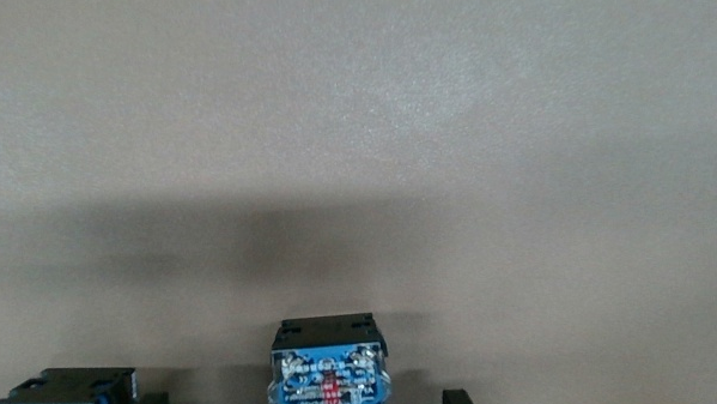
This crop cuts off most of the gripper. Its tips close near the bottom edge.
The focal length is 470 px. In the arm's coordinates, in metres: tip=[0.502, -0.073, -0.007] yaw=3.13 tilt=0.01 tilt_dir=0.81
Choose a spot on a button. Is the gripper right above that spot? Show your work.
Button: pixel (327, 403)
Spot straight below the gripper: (306, 399)
Gap right in the picture ≈ 0.008 m
Gap up in the picture ≈ 0.010 m
Picture right, in the arm's axes = (cos(yaw), sin(yaw)) = (cos(3.13), sin(3.13)) = (-1.000, 0.012)
Picture up, in the arm's axes = (-sin(yaw), cos(yaw)) = (-0.012, -1.000)
Move = gap right × picture right + gap up × picture up = 0.008 × (-1.000, 0.012) + 0.010 × (-0.012, -1.000) = (-0.008, -0.010) m
New position = tip + move = (0.502, -0.073) + (-0.008, -0.010) = (0.494, -0.083) m
Length of the move = √((-0.008)² + (-0.010)²) = 0.013 m
Lined up (within 0.02 m)? 0.013 < 0.02, so yes
